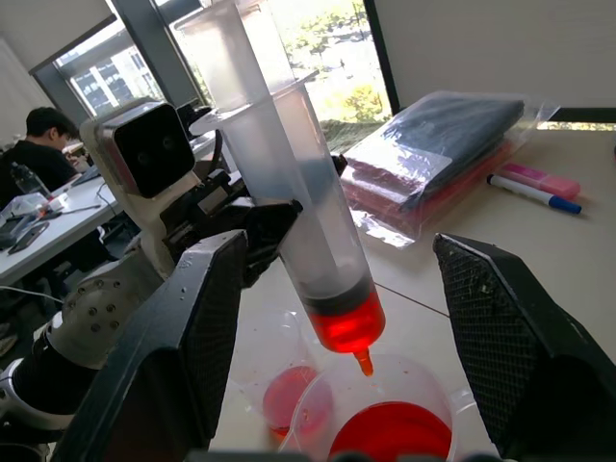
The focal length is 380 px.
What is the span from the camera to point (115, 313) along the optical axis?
24.4cm

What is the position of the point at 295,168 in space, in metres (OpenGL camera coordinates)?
(-0.003, 0.025, -0.154)

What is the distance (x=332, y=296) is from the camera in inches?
7.07

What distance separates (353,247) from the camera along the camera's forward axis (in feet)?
0.58

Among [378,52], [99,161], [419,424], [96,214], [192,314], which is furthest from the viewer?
[96,214]

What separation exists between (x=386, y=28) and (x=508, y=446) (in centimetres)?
109.5

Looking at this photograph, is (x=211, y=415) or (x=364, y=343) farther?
(x=364, y=343)

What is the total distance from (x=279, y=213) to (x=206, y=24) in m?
0.07

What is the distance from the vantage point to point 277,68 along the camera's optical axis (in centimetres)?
14.3

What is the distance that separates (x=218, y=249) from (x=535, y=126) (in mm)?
624

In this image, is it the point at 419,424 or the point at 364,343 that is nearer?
the point at 364,343

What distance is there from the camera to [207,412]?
6.6cm

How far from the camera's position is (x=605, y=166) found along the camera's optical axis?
461 millimetres

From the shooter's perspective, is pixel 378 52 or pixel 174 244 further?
pixel 378 52

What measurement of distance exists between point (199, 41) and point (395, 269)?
0.37 meters

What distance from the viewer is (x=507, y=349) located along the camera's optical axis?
0.07m

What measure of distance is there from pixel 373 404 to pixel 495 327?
0.698 feet

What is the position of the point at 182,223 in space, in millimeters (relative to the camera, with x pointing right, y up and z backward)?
(-63, 4, -200)

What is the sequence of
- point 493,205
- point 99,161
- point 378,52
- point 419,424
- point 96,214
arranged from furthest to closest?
point 96,214 → point 378,52 → point 493,205 → point 419,424 → point 99,161

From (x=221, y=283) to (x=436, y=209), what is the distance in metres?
0.46

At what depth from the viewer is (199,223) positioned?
0.19 m

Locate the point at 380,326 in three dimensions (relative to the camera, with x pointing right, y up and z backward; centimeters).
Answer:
(4.0, -4.9, -19.6)

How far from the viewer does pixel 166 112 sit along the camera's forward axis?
0.20 metres
